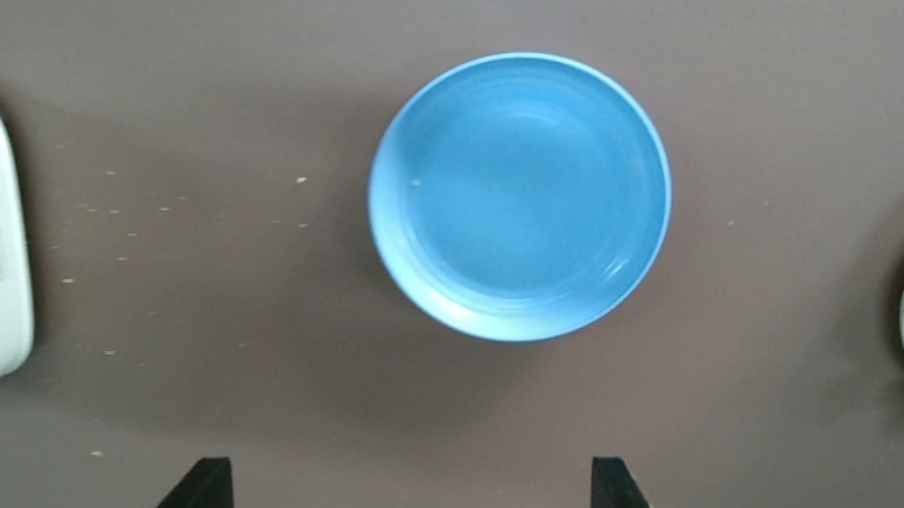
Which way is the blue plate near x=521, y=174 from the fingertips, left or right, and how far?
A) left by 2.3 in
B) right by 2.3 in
B)
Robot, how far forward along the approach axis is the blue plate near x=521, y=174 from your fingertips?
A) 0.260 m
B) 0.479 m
A)
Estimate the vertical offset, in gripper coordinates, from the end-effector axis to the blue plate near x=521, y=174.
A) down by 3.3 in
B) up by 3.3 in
B)
